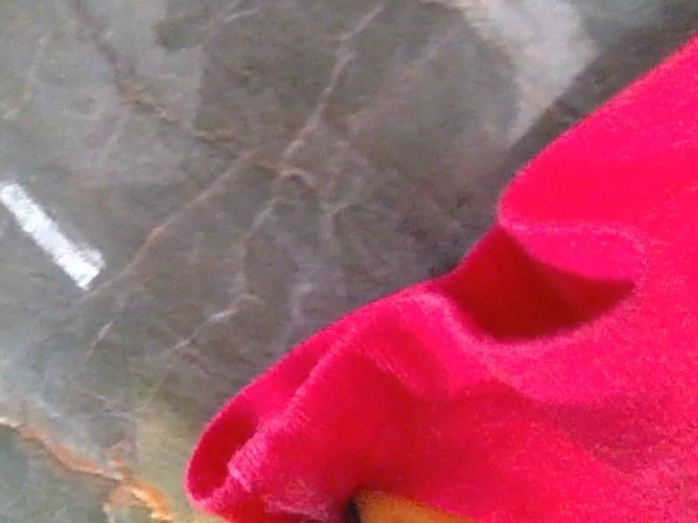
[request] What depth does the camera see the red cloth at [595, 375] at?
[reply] 79mm
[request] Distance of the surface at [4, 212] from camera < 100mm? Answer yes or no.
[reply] yes
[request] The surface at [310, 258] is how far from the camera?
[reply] 80mm
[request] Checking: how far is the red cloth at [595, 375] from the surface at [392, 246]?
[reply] 27mm
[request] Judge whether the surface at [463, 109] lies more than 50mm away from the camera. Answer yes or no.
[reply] yes
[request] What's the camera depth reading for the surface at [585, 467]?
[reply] 90mm
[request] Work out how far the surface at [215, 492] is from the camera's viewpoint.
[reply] 83mm
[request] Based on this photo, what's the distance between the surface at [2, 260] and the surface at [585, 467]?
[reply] 78mm
